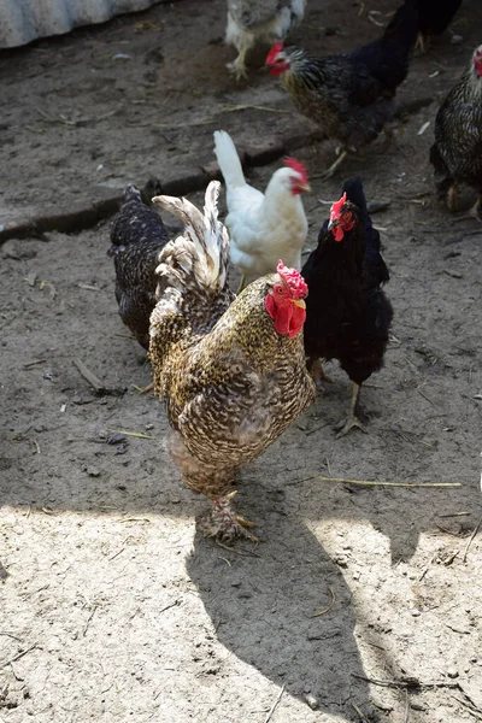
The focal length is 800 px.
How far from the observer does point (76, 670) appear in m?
3.25

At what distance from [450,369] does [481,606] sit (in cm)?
181

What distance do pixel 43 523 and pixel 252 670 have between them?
130 cm

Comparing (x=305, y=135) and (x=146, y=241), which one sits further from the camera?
(x=305, y=135)

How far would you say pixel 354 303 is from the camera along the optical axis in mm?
4219

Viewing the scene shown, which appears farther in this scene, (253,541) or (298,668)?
(253,541)

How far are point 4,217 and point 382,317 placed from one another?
329 centimetres

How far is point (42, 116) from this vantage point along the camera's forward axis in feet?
25.0

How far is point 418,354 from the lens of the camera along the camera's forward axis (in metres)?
5.09

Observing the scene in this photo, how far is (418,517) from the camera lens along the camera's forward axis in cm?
396

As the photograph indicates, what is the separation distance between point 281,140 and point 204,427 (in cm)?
447

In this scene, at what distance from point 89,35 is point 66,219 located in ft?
12.2

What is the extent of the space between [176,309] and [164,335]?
14 centimetres

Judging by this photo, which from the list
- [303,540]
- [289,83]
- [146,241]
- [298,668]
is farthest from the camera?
[289,83]

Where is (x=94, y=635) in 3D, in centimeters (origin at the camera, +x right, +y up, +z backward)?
(-62, -116, -339)

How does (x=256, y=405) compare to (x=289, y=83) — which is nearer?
(x=256, y=405)

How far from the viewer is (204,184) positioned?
6676 mm

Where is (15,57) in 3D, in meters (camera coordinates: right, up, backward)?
(-2.41, 3.25, -8.54)

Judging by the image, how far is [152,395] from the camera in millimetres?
4812

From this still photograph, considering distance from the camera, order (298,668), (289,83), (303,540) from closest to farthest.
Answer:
1. (298,668)
2. (303,540)
3. (289,83)

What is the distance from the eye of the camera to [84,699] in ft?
10.3

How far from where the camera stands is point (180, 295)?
3771 millimetres

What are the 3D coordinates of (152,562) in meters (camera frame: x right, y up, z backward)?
(-0.41, -0.93, -3.72)
